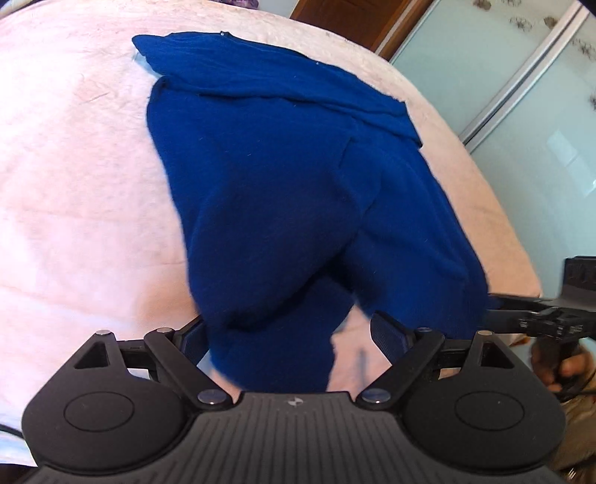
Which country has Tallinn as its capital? Estonia
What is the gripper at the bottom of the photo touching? Blue fabric
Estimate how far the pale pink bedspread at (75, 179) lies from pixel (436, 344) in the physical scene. Around 22.8 centimetres, point to point.
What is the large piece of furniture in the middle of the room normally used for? Sleeping or resting
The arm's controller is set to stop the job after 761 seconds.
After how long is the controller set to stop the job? It is set to stop the job after 761 seconds.
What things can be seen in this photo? A blue garment on a bed with a pale pink cover, two black grippers, part of a hand, frosted sliding panels and a brown door.
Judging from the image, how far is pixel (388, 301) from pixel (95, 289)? They're about 19.6 centimetres apart.
